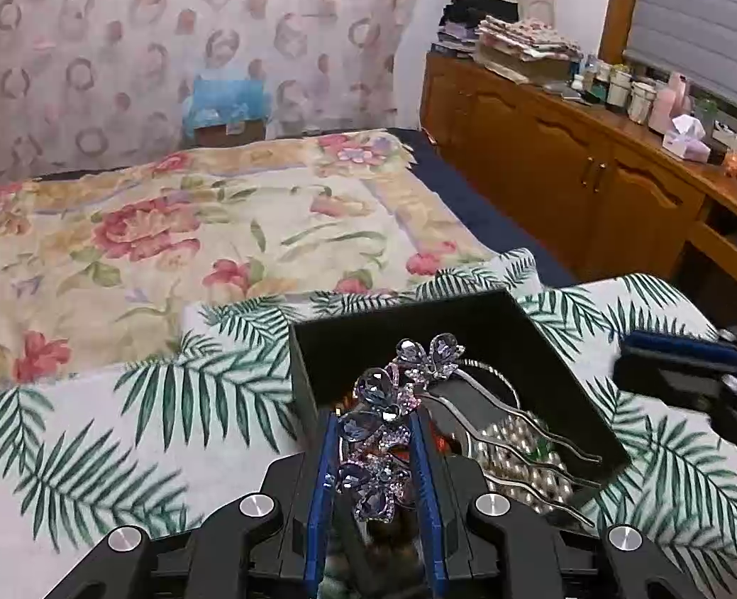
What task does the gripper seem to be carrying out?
It seems to be picking up a jewelled hair accessory from a box or placing it inside.

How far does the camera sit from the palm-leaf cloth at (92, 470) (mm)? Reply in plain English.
From the viewpoint of this photo, the palm-leaf cloth at (92, 470) is 191 millimetres away.

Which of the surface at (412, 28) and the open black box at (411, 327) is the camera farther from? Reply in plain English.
Between the surface at (412, 28) and the open black box at (411, 327), the object deeper in the scene is the surface at (412, 28).

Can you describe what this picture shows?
A gripper with blue-edged jaws holds a sparkly hair ornament over an open black box of jewellery in a bedroom, with a flowery bedspread and a wooden cabinet behind.

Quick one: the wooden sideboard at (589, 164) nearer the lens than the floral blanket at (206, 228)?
no

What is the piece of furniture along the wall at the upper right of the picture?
It is a long brown wooden cabinet with various items on top.

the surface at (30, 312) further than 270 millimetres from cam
yes

